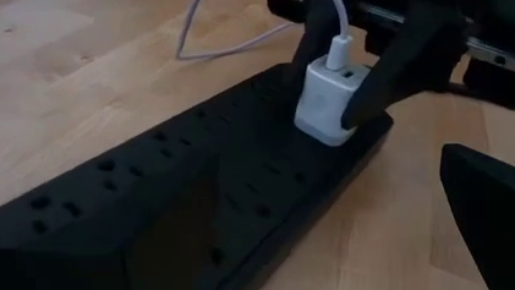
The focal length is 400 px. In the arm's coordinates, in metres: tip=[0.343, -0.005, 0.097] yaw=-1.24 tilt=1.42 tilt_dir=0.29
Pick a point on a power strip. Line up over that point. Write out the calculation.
Power strip: at (143, 197)
Where the gripper would land: below the image
Gap right in the image ~ -0.040 m
Gap up in the image ~ -0.034 m, after correcting for the viewing angle (in raw pixels, the point is above the landing spot)
Image right, in the arm's axes = (cos(yaw), sin(yaw)) = (cos(-1.24), sin(-1.24)) = (0.325, -0.946)
Image up, in the arm's axes = (-sin(yaw), cos(yaw)) = (0.946, 0.325)
Move = gap right * image right + gap up * image up = -0.040 * (0.325, -0.946) + (-0.034) * (0.946, 0.325) = (-0.045, 0.027) m
Goal = tip + move = (0.343, -0.005) + (-0.045, 0.027) = (0.298, 0.022) m
Distance to move = sqrt((-0.045)**2 + 0.027**2) = 0.052 m
Already lined up (within 0.02 m)? 0.052 >= 0.02, so no
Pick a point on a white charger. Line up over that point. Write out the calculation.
White charger: at (328, 99)
Where the gripper would land: below the image
Gap right in the image ~ 0.018 m
Gap up in the image ~ 0.098 m
Image right, in the arm's axes = (cos(yaw), sin(yaw)) = (cos(-1.24), sin(-1.24)) = (0.325, -0.946)
Image up, in the arm's axes = (-sin(yaw), cos(yaw)) = (0.946, 0.325)
Move = gap right * image right + gap up * image up = 0.018 * (0.325, -0.946) + 0.098 * (0.946, 0.325) = (0.099, 0.015) m
Goal = tip + move = (0.343, -0.005) + (0.099, 0.015) = (0.442, 0.010) m
Distance to move = sqrt(0.099**2 + 0.015**2) = 0.100 m
Already lined up (within 0.02 m)? 0.100 >= 0.02, so no
